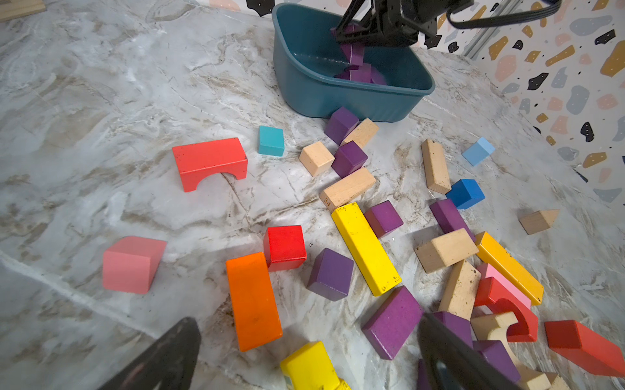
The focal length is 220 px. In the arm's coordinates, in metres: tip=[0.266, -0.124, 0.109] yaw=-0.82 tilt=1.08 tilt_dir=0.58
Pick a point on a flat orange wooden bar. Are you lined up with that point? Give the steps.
Flat orange wooden bar: pixel (251, 301)
Where the gripper would land if it went straight down: (280, 334)
Error right in the image ≈ -0.022 m
Error up in the image ≈ 0.019 m
Image right, in the arm's axes = (cos(yaw), sin(yaw)) = (cos(-0.82), sin(-0.82)) = (0.682, -0.731)
Image up, in the arm's axes = (-sin(yaw), cos(yaw)) = (0.731, 0.682)
Move = error right × image right + error up × image up = -0.022 × (0.682, -0.731) + 0.019 × (0.731, 0.682) = (-0.001, 0.029) m
Goal = tip + move = (0.266, -0.124) + (-0.001, 0.029) = (0.265, -0.095) m
Distance to move = √((-0.001)² + 0.029²) = 0.029 m
Lined up (within 0.02 m)? 0.029 ≥ 0.02, so no
